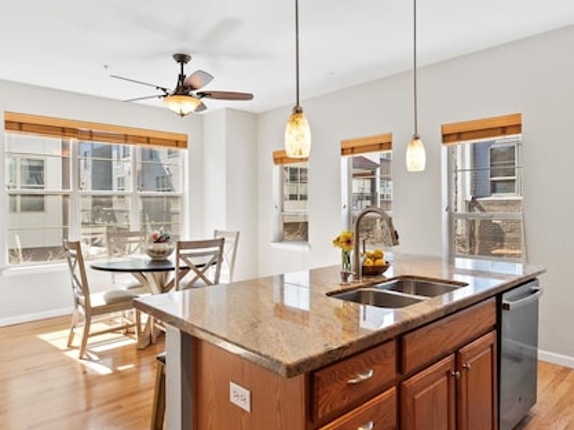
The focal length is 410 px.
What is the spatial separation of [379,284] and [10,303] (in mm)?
4332

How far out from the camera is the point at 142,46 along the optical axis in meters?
3.56

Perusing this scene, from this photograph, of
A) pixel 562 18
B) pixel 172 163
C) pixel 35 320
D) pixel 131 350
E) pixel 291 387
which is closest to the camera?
pixel 291 387

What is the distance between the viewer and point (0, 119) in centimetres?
453

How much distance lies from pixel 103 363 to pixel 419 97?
3853mm

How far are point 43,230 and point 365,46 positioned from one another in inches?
163

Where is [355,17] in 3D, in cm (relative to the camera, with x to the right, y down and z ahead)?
(52, -148, 304)

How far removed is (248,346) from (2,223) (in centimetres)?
449

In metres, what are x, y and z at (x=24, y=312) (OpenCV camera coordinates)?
(-2.95, 1.09, 4.73)

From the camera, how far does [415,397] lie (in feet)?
5.18

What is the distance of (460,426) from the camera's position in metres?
1.85

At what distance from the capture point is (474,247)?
3.96m

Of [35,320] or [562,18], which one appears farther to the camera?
[35,320]

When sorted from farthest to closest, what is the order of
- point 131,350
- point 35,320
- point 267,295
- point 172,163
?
point 172,163, point 35,320, point 131,350, point 267,295

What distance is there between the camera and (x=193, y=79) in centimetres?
339

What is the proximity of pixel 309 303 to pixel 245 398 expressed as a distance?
52 centimetres

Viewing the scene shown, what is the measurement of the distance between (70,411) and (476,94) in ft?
13.4

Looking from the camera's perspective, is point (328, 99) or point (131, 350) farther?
point (328, 99)

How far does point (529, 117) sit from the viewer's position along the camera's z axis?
343cm

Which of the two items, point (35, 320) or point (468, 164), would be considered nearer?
point (468, 164)

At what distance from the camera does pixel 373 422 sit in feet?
4.61

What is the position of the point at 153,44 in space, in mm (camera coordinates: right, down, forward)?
(-1142, -1463, 3539)

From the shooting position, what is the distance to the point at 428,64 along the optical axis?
4044 mm
